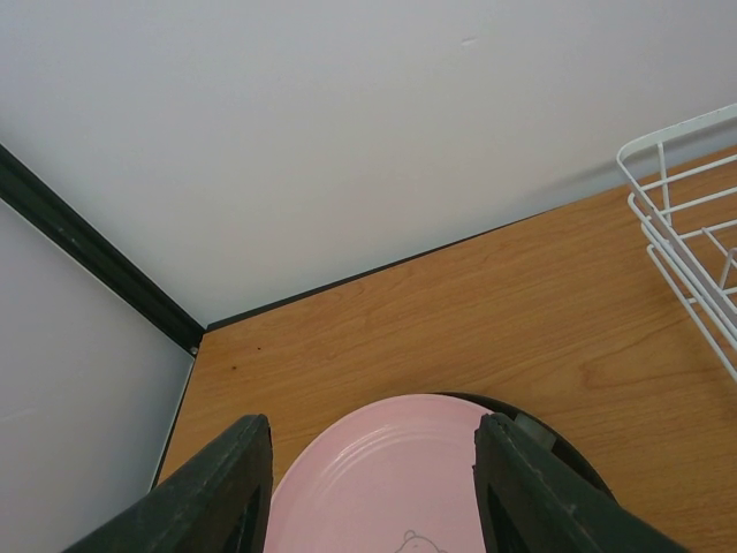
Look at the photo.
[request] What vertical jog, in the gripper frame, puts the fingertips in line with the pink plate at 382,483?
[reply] 18.0cm down.
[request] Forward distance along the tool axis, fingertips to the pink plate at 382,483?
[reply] Approximately 14.4cm.
